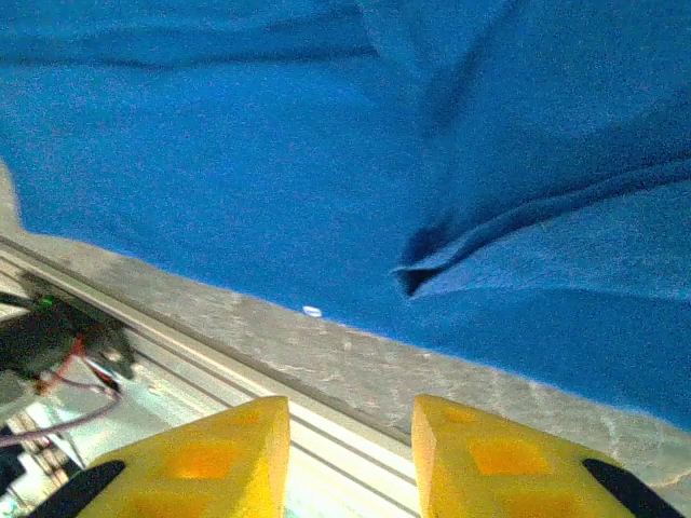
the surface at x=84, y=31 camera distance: 21.2 cm
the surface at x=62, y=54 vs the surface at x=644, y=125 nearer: the surface at x=644, y=125
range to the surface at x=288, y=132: 16.9 cm
